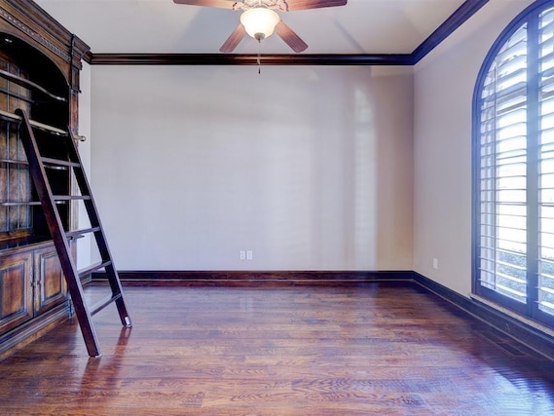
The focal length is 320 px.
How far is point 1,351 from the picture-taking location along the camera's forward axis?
2242 millimetres

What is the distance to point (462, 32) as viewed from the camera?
3.31 meters

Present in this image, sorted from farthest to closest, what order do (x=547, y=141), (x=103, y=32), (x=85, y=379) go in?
1. (x=103, y=32)
2. (x=547, y=141)
3. (x=85, y=379)

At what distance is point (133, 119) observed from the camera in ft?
13.6

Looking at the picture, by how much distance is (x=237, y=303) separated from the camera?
352 cm

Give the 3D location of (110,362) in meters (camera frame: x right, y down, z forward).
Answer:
(-1.20, 1.11, 2.23)

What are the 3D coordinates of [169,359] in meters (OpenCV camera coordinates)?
(-0.79, 1.11, 2.29)

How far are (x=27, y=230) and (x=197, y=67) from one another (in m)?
2.76

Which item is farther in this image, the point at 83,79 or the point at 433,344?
the point at 83,79

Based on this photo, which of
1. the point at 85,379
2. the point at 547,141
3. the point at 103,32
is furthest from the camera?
the point at 103,32

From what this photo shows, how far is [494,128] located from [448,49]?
4.00 ft

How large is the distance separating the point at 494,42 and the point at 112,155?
4.38 metres

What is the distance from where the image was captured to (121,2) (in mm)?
3018

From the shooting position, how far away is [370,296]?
381 centimetres

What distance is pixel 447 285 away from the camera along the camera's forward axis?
12.0 feet

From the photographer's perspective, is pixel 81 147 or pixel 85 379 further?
pixel 81 147

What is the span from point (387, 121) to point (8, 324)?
4549 millimetres

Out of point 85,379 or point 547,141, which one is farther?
point 547,141

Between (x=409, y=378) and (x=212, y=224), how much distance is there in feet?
9.42

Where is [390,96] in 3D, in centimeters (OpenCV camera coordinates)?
(152, -149, 433)

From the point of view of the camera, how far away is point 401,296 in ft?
12.5

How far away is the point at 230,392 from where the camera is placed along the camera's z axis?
1.94m

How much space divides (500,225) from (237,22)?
3255mm
